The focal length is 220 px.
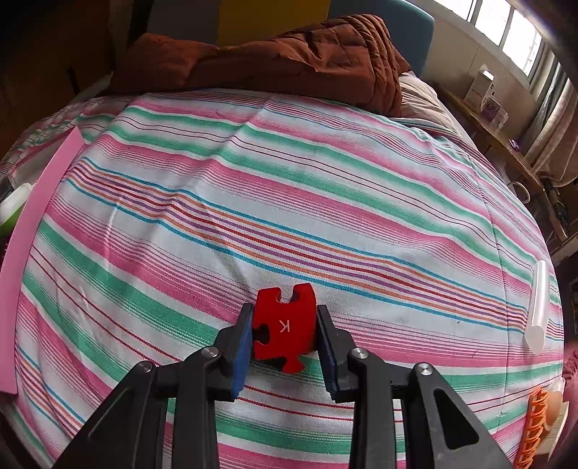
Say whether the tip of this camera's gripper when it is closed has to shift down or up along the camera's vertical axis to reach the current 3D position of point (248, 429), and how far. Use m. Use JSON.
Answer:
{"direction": "down", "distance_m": 0.053}

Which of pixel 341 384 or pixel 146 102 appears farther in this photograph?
pixel 146 102

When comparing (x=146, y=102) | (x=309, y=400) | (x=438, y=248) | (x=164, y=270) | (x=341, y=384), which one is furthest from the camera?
(x=146, y=102)

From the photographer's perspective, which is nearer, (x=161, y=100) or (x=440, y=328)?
(x=440, y=328)

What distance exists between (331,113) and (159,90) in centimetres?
24.8

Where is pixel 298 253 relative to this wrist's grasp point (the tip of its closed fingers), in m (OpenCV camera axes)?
(0.008, -0.036, 0.008)

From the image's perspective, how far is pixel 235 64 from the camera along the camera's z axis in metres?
0.202

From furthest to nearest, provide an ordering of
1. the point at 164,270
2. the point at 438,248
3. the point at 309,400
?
the point at 438,248 > the point at 164,270 > the point at 309,400

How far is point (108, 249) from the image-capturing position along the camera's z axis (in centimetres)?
11.7

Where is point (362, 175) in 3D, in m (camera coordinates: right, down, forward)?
(0.070, -0.067, 0.180)

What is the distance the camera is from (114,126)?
168 mm

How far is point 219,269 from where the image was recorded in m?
0.125

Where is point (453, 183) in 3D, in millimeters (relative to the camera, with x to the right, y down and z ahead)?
(207, -84, 203)

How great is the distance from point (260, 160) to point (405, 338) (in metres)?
0.171

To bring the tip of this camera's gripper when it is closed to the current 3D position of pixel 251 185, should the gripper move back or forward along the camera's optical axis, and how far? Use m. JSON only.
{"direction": "forward", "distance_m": 0.029}

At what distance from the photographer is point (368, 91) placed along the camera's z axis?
0.236m

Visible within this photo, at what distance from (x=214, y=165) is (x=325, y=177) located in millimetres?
90

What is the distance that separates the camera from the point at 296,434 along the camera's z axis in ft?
0.280

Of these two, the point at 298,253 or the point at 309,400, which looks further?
the point at 298,253

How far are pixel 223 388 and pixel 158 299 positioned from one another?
0.073 metres

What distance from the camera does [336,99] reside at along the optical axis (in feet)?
0.810

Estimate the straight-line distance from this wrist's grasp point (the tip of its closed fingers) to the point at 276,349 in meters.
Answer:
0.034

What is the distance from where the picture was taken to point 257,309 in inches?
4.21

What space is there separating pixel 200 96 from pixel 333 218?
0.237 metres

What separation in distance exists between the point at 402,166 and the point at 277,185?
141 millimetres

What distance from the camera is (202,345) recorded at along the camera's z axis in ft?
0.338

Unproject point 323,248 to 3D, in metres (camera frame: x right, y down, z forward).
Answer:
(0.025, -0.002, 0.141)
